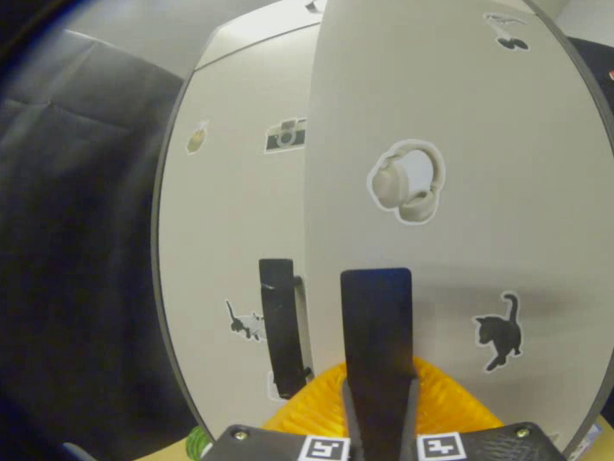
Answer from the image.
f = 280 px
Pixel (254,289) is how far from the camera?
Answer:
23.3 cm
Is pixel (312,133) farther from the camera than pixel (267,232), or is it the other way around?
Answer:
Pixel (267,232)
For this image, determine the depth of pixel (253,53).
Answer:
28.0 cm
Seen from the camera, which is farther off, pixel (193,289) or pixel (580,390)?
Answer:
Pixel (193,289)
